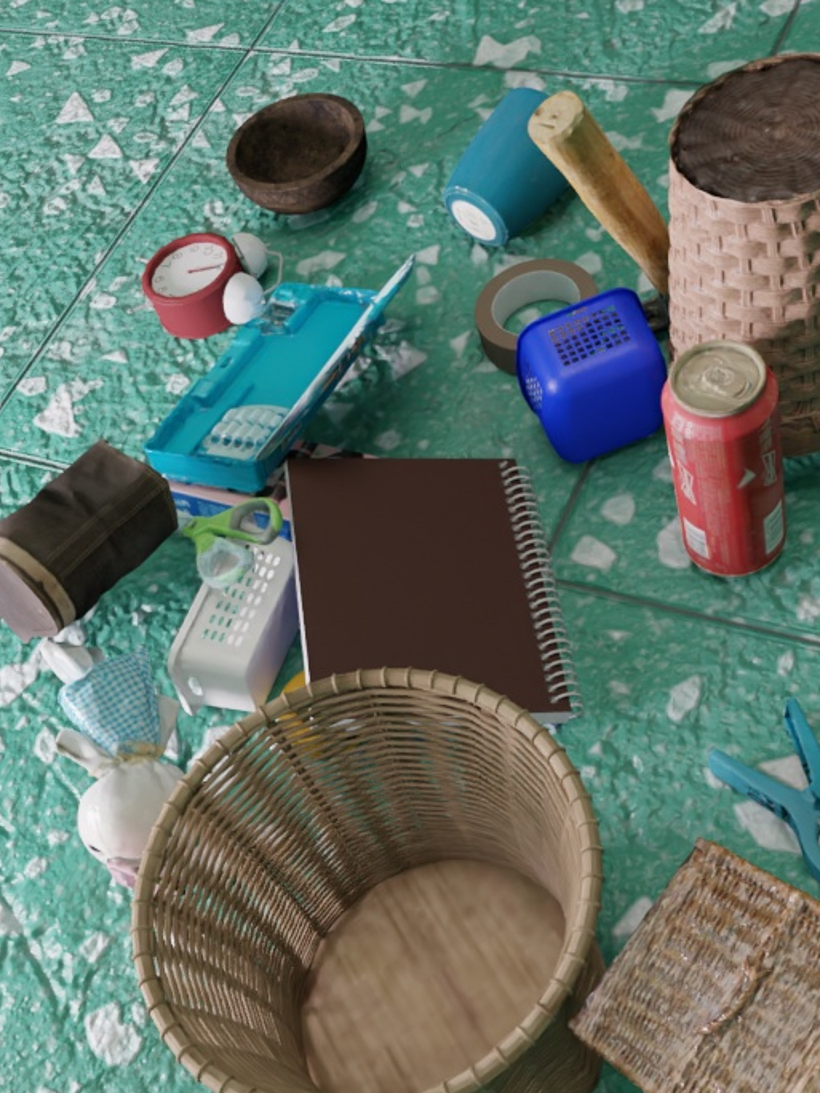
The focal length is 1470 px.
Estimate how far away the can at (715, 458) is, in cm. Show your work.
Edge pixels: (715, 341), (732, 576)
Physical span ≈ 14.4 cm
Span in pixels = √((732 - 715)² + (576 - 341)²) = 236 px
Distance = focal length · physical span / span in pixels = 1470 · 14.4 / 236 = 89.7 cm
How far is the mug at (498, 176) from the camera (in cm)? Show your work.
Edge pixels: (548, 96), (454, 216)
Physical span ≈ 12.2 cm
Span in pixels = √((548 - 454)² + (216 - 96)²) = 152 px
Distance = focal length · physical span / span in pixels = 1470 · 12.2 / 152 = 118.0 cm
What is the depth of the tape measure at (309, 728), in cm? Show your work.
Edge pixels: (285, 683), (324, 755)
Physical span ≈ 5.4 cm
Span in pixels = √((324 - 285)² + (755 - 683)²) = 82 px
Distance = focal length · physical span / span in pixels = 1470 · 5.4 / 82 = 96.8 cm
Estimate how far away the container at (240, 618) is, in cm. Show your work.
Edge pixels: (246, 499), (246, 711)
Physical span ≈ 14.2 cm
Span in pixels = 711 - 499 = 212 px
Distance = focal length · physical span / span in pixels = 1470 · 14.2 / 212 = 98.5 cm
